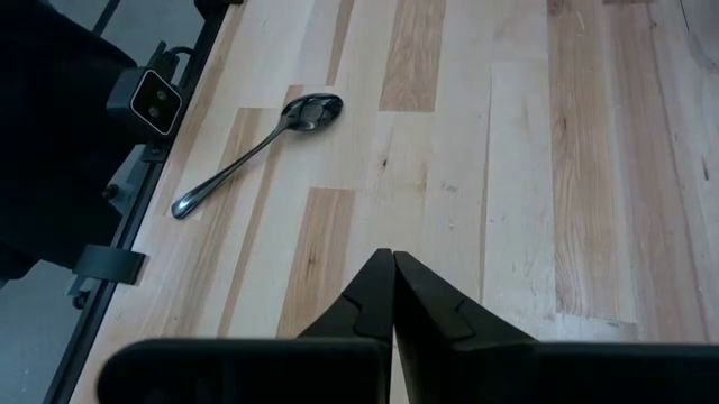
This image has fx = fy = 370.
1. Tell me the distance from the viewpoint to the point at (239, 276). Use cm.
26.9 cm
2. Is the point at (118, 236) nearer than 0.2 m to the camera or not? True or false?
false
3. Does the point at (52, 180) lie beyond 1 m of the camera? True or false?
false
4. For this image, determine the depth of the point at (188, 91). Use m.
0.352 m
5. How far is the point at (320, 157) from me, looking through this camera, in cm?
29.7 cm
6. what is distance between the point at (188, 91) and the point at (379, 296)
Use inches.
13.8 in
